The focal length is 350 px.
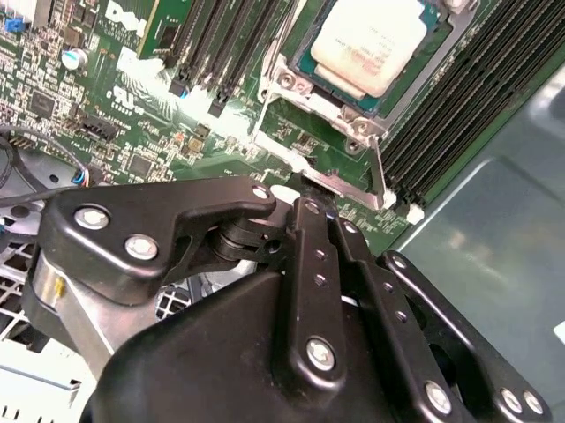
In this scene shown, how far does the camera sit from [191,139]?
19.5 centimetres

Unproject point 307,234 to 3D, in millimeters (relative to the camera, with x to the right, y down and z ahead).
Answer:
(8, 7, 101)

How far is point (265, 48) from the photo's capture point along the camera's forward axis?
0.170 meters

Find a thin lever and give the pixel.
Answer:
(379, 172)

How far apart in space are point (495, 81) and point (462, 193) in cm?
6.0

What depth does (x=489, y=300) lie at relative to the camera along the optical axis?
5.95 inches

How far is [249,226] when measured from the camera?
4.25 inches

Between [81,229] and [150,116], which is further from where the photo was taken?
[150,116]

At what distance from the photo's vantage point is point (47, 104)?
0.613 feet

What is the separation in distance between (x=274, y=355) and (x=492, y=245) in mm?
142

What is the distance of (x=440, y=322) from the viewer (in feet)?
0.336

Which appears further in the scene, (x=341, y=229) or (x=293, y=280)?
(x=341, y=229)

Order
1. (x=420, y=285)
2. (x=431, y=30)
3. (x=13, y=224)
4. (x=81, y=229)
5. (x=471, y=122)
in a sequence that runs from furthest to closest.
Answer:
1. (x=13, y=224)
2. (x=471, y=122)
3. (x=431, y=30)
4. (x=420, y=285)
5. (x=81, y=229)

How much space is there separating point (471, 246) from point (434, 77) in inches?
3.43

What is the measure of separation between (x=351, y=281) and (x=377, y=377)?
0.033 metres

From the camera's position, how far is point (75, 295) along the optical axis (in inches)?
2.62

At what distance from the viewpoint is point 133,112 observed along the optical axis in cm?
18.9

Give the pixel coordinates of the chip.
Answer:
(366, 45)

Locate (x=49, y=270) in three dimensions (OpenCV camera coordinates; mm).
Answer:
(-46, 12, 70)
